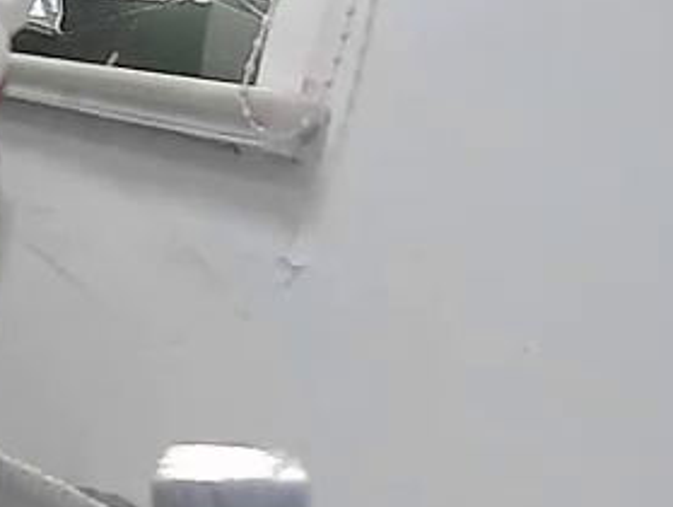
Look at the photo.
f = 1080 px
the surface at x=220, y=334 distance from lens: 22.8 inches
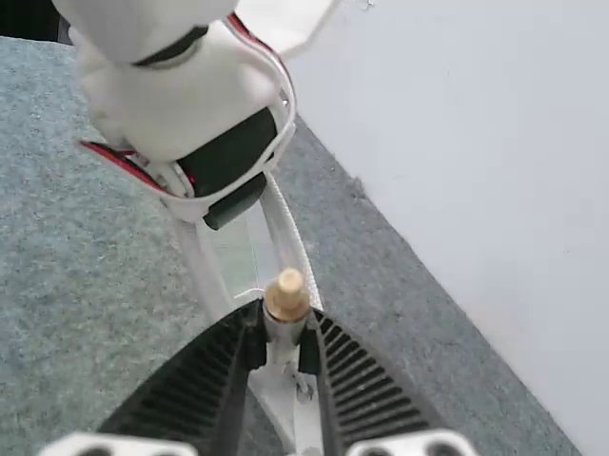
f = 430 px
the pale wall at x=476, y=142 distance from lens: 16.5 inches
